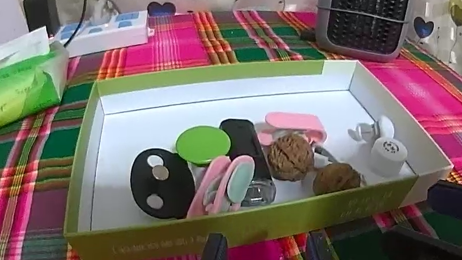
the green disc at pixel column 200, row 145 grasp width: 3.2 cm
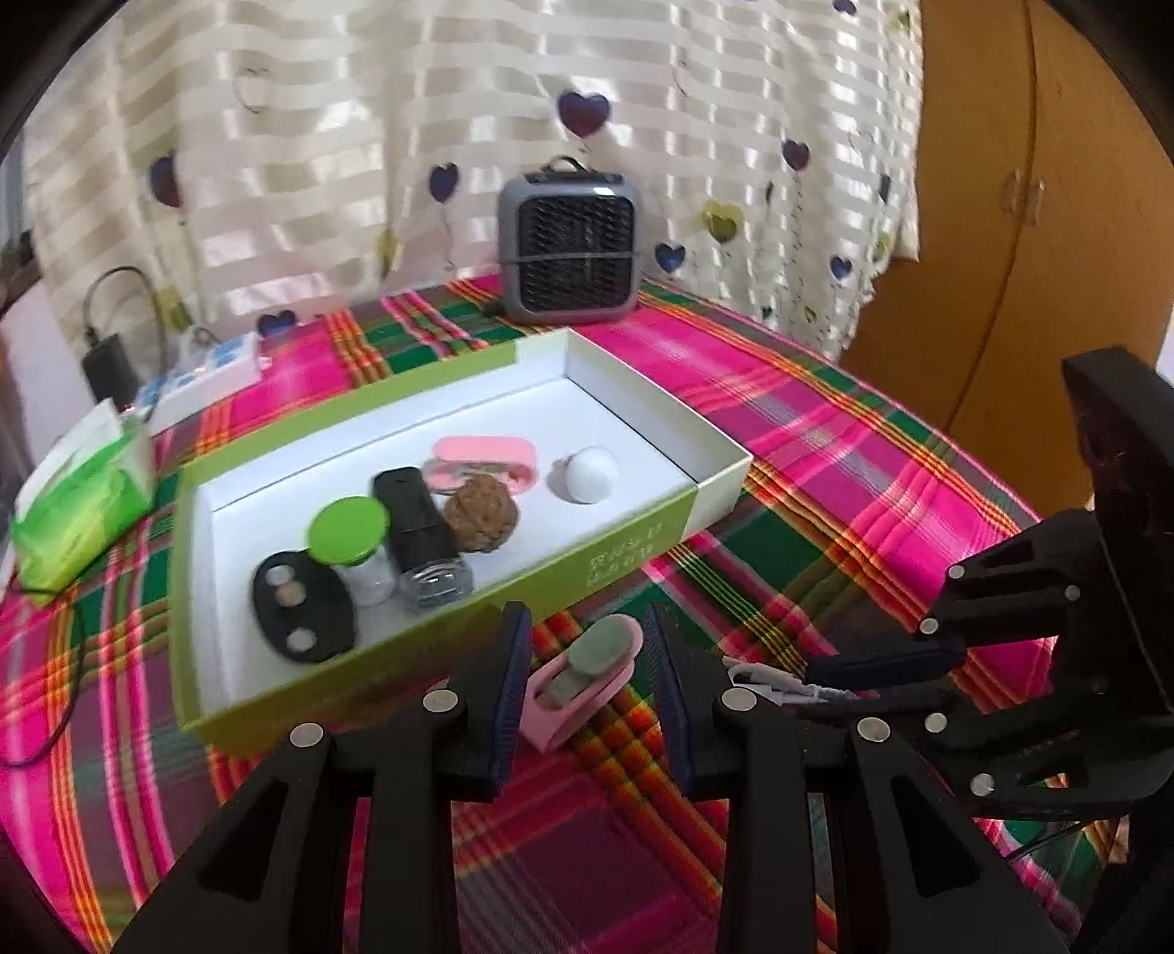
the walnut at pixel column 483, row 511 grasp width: 2.6 cm
